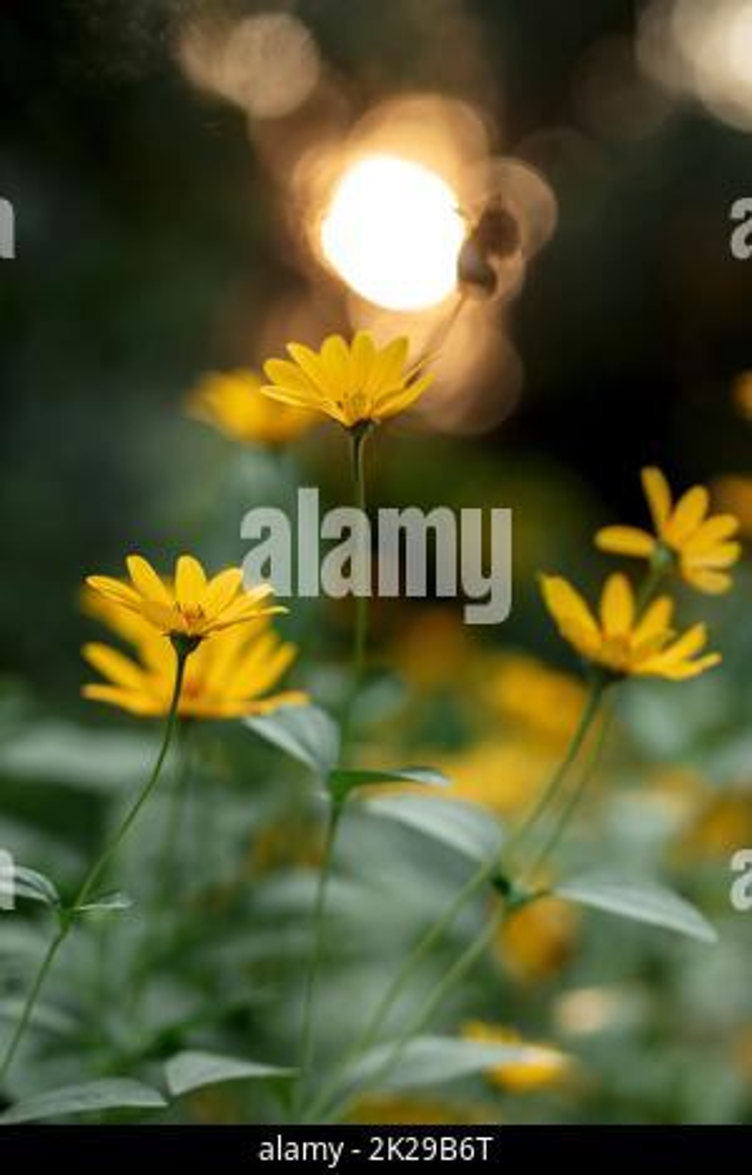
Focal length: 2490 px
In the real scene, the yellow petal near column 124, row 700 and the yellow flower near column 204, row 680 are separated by 50mm, point to point.
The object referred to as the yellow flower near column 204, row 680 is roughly 77mm long.
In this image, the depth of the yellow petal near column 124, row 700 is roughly 829mm.
